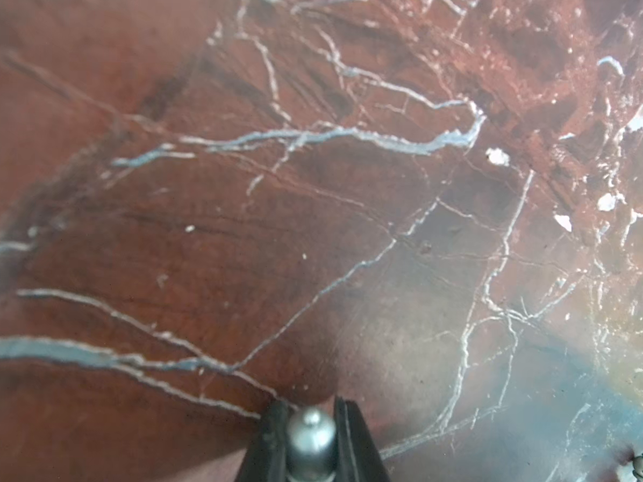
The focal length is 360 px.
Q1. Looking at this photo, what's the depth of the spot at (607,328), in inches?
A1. 7.3 in or so.

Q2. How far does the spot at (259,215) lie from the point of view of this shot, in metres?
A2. 0.078 m, roughly.

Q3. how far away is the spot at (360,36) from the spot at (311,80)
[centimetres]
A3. Around 1.5 cm, point to point.

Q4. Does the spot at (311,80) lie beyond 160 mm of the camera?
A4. No

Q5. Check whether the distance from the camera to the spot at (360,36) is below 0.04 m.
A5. No

